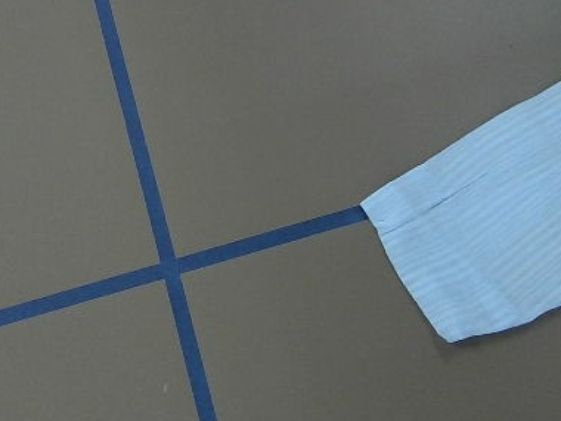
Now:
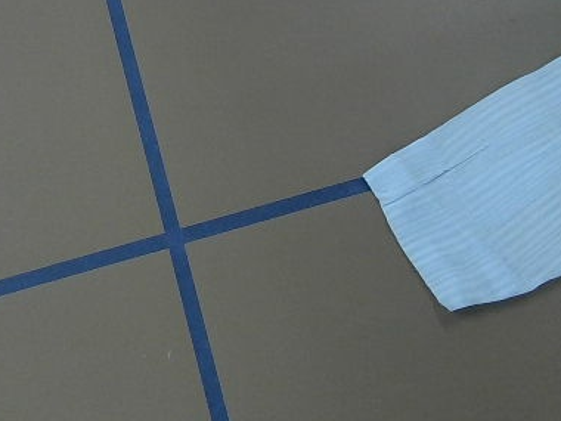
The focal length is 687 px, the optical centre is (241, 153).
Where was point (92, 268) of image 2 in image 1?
[86, 299]
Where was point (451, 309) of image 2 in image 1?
[449, 340]
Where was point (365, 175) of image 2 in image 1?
[362, 203]
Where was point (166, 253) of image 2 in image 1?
[161, 284]
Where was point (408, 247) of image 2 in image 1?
[406, 277]
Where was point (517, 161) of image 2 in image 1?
[516, 189]
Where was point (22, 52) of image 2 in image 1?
[15, 78]
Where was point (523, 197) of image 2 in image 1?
[522, 225]
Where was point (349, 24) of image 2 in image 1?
[345, 49]
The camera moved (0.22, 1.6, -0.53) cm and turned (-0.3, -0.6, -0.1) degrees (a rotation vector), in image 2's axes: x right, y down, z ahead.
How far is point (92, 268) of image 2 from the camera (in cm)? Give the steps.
Match in image 1: (86, 299)
Lens distortion: small
Corrected for the turn = (86, 299) rotated by (0.3, 0.6, 0.1) degrees = (93, 295)
Shift in y = 295 - 268 = 27 px
Pixels from centre = 295 - 153 = 142 px
Depth = (focal length · move down - pixels from centre · move ahead) / shift = (687 · 1.6 - 142 · (-0.53)) / 27 = (1099.2 - (-75.26)) / 27 = 1174.46 / 27 = 43.5 cm
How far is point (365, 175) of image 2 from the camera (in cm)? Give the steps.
Match in image 1: (362, 203)
Lens distortion: small
Corrected for the turn = (362, 203) rotated by (0.3, 0.6, 0.1) degrees = (369, 200)
Shift in y = 200 - 175 = 25 px
Pixels from centre = 200 - 153 = 47 px
Depth = (focal length · move down - pixels from centre · move ahead) / shift = (687 · 1.6 - 47 · (-0.53)) / 25 = (1099.2 - (-24.91)) / 25 = 1124.11 / 25 = 45.0 cm
